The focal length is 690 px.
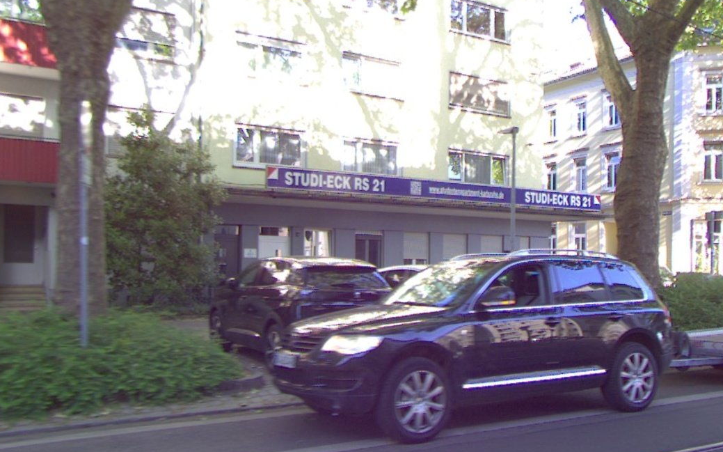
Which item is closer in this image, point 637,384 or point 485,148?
point 637,384

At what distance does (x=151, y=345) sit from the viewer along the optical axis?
820 centimetres

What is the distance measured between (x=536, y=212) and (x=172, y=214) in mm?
14939

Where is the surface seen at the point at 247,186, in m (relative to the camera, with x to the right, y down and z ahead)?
(-3.31, -1.10, 20.02)

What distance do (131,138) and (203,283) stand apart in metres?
5.10

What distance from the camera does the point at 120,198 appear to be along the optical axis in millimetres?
16906

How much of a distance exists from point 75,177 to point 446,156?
1942cm

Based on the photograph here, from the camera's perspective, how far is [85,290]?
29.6ft

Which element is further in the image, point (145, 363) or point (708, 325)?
point (708, 325)

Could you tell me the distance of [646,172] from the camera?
47.3 feet

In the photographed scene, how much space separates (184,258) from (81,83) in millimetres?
8756

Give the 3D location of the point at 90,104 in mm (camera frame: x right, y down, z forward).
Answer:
(-3550, -1520, 9154)

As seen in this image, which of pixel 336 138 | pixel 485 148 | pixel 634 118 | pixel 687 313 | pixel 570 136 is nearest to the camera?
pixel 687 313

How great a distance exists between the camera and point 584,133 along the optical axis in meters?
41.3

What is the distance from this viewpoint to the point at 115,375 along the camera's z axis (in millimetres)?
7677

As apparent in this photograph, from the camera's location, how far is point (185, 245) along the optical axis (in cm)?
1710

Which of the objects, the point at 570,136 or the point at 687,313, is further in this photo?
the point at 570,136

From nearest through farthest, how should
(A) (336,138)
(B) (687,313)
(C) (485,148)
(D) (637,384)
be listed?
(D) (637,384), (B) (687,313), (A) (336,138), (C) (485,148)

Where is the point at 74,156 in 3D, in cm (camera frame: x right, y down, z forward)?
(-371, -85, 899)

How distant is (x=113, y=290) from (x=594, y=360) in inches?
532

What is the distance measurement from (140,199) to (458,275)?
1099cm

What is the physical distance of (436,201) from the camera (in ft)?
75.9

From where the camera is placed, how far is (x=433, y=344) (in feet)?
20.5
